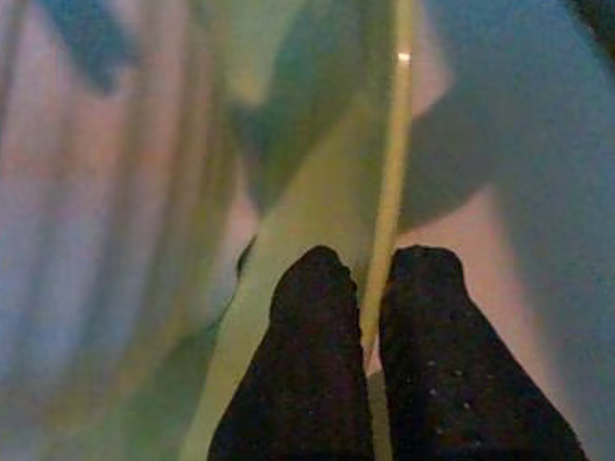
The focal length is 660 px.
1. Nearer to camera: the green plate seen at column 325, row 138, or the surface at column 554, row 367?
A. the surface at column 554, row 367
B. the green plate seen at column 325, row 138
A
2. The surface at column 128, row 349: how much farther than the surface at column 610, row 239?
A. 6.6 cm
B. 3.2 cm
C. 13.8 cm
B
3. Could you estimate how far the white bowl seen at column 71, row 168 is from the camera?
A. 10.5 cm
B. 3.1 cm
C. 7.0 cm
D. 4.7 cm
A
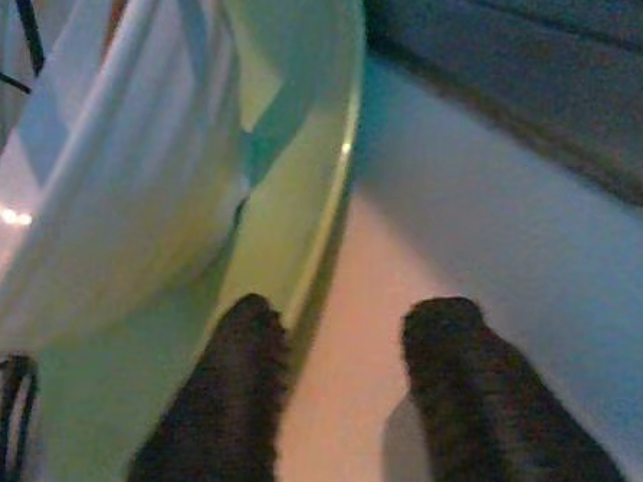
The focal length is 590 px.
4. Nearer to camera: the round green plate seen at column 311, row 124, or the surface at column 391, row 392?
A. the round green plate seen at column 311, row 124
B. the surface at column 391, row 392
B
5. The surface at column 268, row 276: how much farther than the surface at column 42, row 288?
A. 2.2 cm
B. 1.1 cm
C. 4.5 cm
A
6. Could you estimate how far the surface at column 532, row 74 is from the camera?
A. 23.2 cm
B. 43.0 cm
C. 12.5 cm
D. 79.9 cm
C
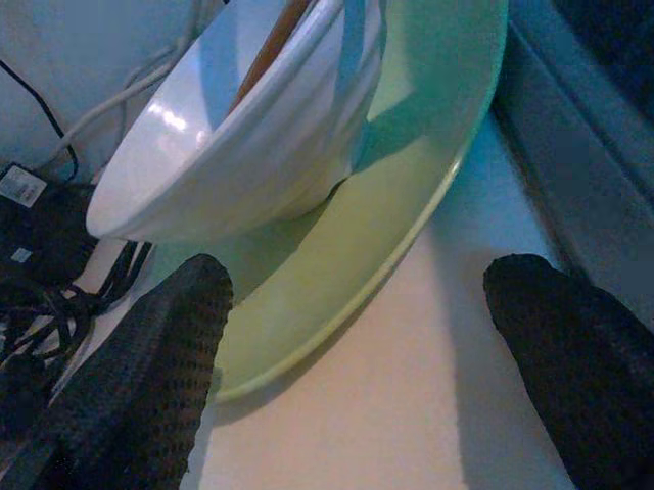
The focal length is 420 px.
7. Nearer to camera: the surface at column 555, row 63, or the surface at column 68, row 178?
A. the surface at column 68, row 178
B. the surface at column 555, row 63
B
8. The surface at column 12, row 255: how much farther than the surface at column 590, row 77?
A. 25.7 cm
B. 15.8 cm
A
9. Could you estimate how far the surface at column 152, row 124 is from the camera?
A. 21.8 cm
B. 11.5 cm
A
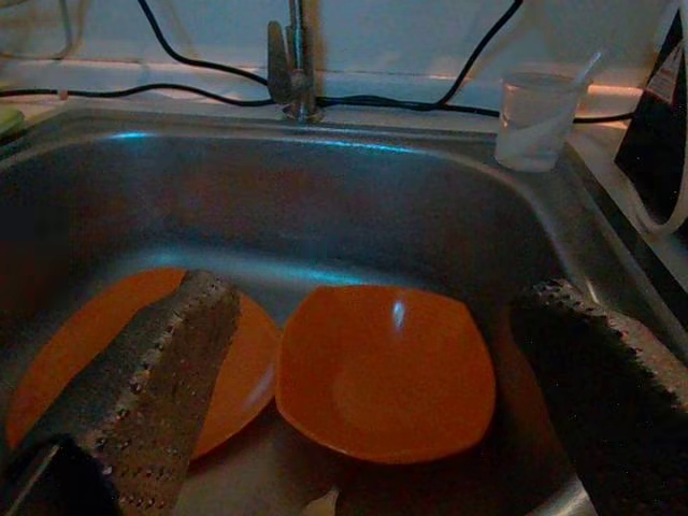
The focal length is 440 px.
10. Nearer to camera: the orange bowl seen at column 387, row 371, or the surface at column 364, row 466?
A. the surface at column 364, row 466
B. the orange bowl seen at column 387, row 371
A
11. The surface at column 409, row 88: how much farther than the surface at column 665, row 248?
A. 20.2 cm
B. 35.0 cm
A
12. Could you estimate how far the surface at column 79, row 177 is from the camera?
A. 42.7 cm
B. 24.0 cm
A
